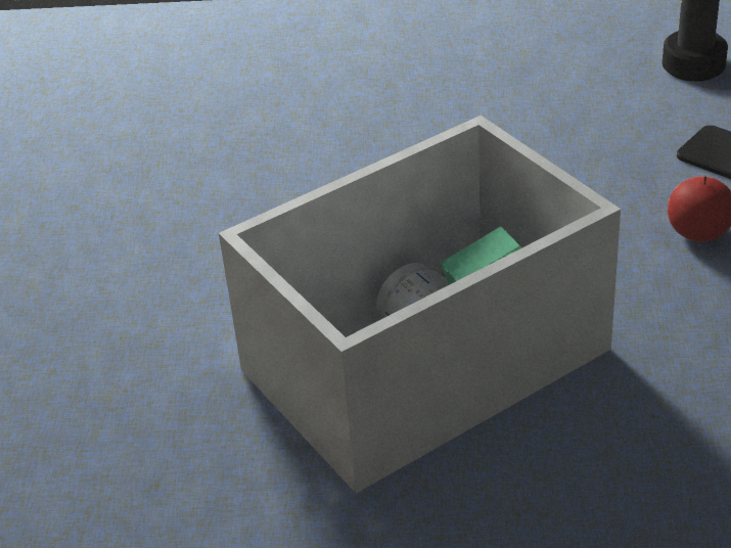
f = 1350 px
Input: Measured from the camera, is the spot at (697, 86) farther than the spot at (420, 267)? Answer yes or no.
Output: Yes.
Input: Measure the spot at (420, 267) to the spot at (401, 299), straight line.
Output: About 0.05 m, straight-line.
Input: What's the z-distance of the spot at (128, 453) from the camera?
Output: 1.24 m or so.
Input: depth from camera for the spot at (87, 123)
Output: It's 1.69 m away.
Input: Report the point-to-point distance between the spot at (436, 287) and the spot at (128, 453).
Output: Approximately 0.33 m.
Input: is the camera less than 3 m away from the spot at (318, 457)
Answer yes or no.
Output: Yes.
